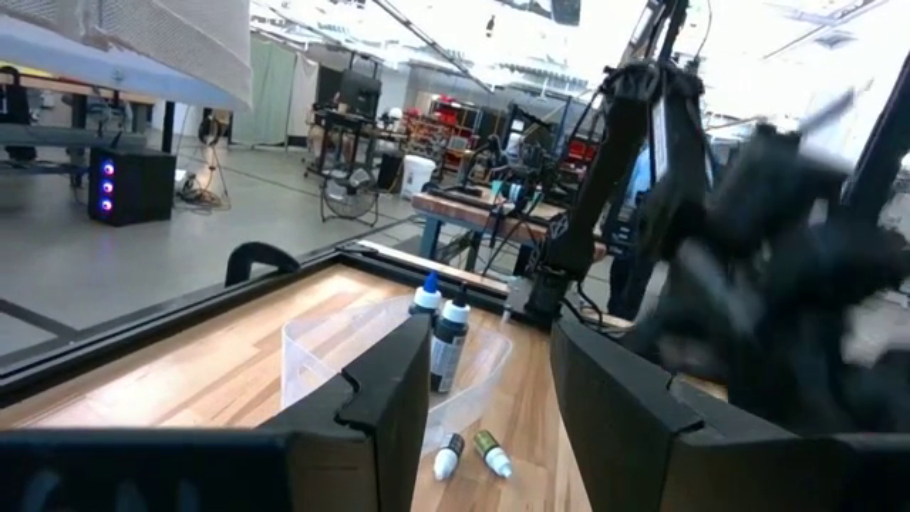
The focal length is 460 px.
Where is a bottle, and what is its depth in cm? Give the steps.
Location: (488, 447)
Edges: (478, 433), (508, 477)
Apparent span = sqrt((508 - 478)^2 + (477 - 433)^2) = 53 px
Actual span ≈ 4.8 cm
Depth = focal length * actual span / apparent span = 460 * 4.8 / 53 = 41.7 cm
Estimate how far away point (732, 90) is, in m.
4.466
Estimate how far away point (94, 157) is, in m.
3.282
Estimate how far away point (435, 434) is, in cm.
41.9
